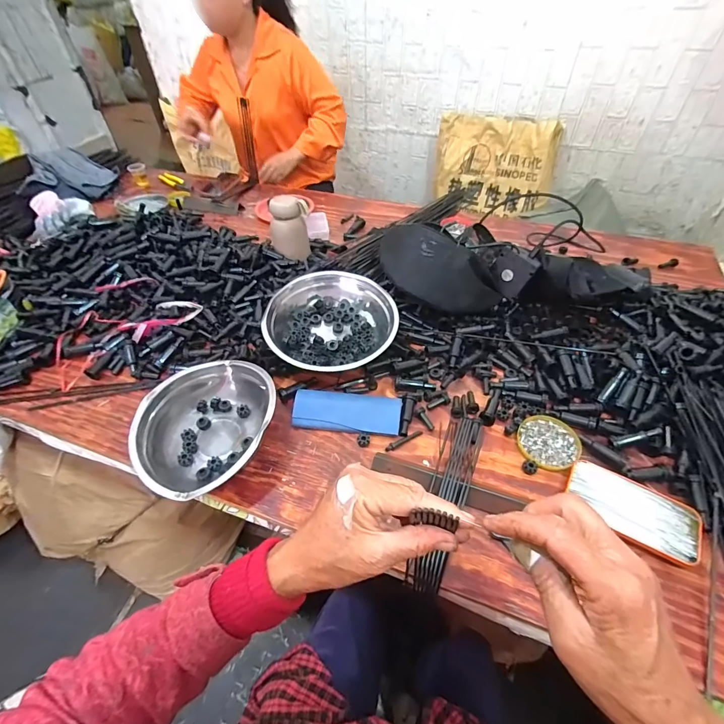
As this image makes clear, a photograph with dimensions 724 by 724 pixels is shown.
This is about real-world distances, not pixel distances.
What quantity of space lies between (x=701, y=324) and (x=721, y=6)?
1.199m

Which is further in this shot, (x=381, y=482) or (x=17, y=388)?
(x=17, y=388)

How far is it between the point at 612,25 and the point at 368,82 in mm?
900

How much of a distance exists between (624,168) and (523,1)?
71.9cm

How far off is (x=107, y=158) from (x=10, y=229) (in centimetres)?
50.3

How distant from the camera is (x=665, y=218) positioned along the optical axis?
5.338 ft

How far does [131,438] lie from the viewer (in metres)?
0.501

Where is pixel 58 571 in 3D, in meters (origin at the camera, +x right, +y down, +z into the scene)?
(-0.883, 0.609, 1.099)

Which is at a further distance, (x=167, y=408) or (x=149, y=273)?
(x=149, y=273)

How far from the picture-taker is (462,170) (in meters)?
1.563

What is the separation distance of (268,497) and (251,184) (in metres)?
1.104

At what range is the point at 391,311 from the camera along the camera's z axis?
0.637m

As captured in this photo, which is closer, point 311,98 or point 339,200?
point 339,200

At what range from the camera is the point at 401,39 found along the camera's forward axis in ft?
4.925

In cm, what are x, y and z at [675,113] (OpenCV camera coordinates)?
(112.3, -89.0, 135.3)

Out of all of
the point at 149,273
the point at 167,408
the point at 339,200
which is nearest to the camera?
the point at 167,408

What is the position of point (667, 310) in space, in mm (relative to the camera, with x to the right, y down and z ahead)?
(565, -95, 698)

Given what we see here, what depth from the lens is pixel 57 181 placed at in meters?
1.103

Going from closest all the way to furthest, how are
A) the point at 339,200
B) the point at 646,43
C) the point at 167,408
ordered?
the point at 167,408, the point at 339,200, the point at 646,43

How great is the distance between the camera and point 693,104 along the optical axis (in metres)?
1.322

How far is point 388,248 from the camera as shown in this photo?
27.25 inches

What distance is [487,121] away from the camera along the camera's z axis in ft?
4.706

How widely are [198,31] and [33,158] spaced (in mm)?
1155
